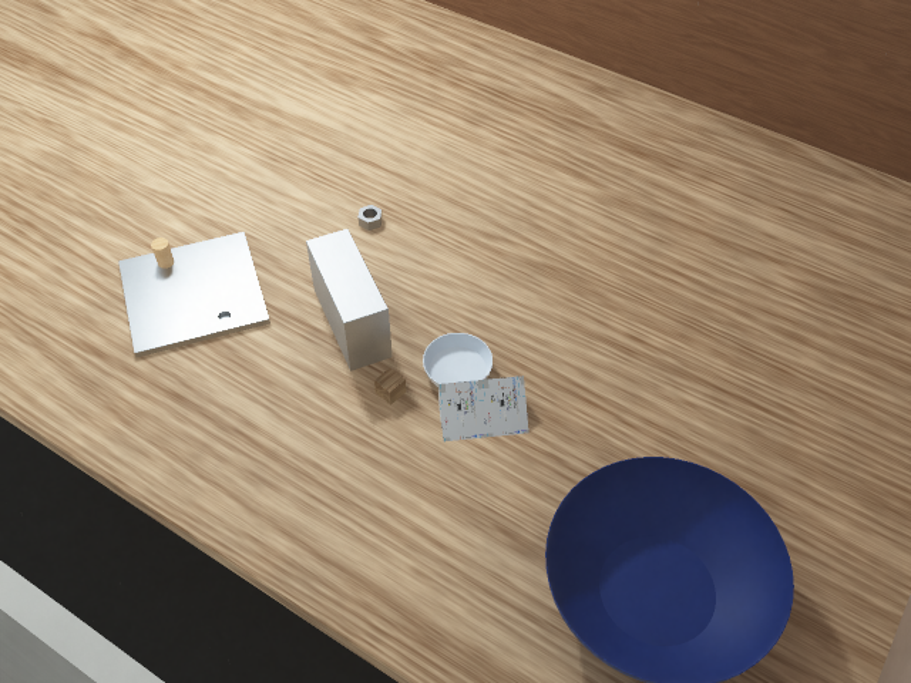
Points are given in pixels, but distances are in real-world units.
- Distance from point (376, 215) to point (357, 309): 25.8 centimeters
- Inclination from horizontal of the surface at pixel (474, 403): 40 degrees
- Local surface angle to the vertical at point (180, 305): 90 degrees
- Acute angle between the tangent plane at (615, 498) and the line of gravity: 48 degrees
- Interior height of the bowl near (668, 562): 6.7 centimeters
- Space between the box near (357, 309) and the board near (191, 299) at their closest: 6.9 centimeters
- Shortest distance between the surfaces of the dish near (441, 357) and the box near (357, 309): 4.3 centimeters
